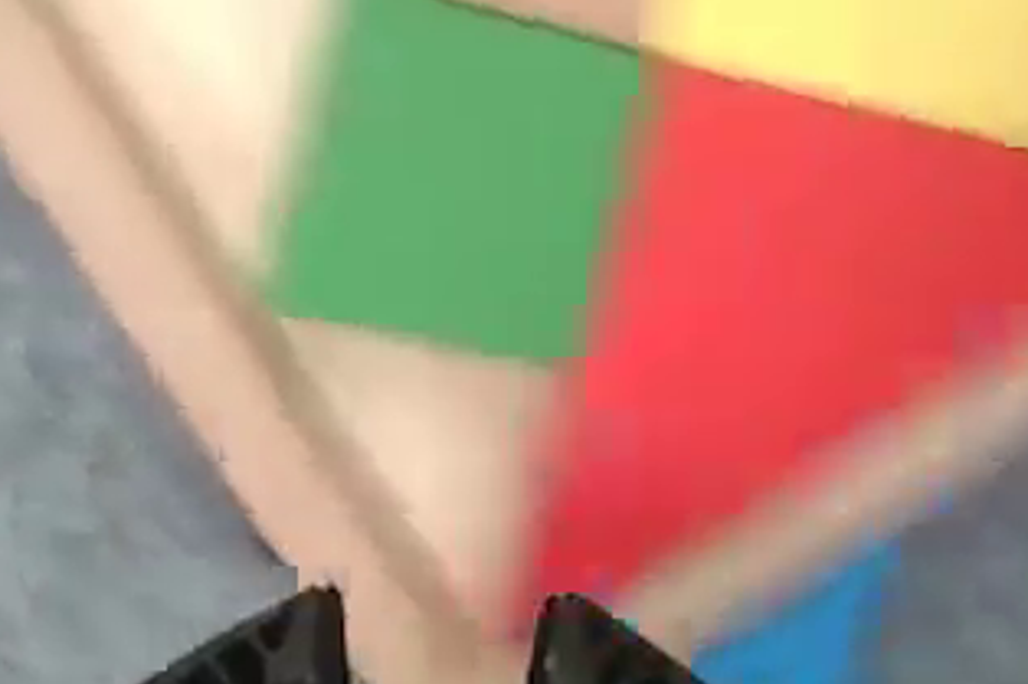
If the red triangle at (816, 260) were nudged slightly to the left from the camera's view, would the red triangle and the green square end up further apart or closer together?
closer together
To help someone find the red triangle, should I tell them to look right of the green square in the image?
yes
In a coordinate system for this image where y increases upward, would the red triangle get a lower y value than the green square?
yes
